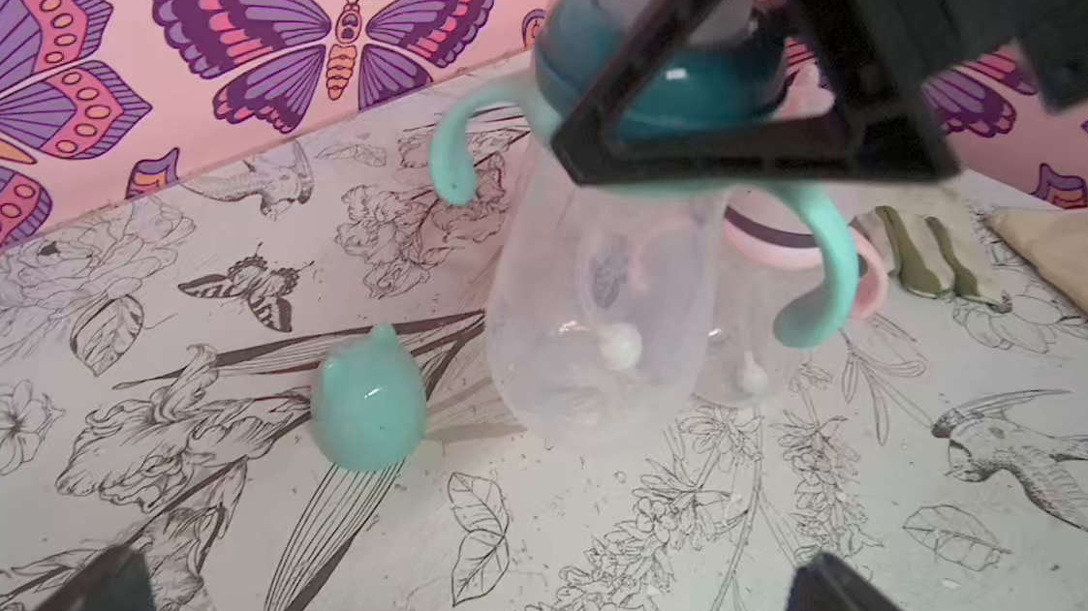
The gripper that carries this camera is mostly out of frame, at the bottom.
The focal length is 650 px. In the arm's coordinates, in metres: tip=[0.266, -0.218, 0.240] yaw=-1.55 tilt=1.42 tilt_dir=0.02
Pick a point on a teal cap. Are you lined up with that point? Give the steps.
Teal cap: pixel (368, 399)
Spot straight below the gripper: below the image
Offset right in the image: about -0.054 m
Offset up in the image: about 0.185 m
Image right, in the arm's axes = (cos(yaw), sin(yaw)) = (cos(-1.55), sin(-1.55)) = (0.021, -1.000)
Image up, in the arm's axes = (-sin(yaw), cos(yaw)) = (1.000, 0.021)
Move = offset right * image right + offset up * image up = -0.054 * (0.021, -1.000) + 0.185 * (1.000, 0.021) = (0.184, 0.058) m
Target = tip + move = (0.266, -0.218) + (0.184, 0.058) = (0.450, -0.160) m
Distance to move = sqrt(0.184^2 + 0.058^2) = 0.193 m
Lined up (within 0.02 m)? 0.193 >= 0.02, so no
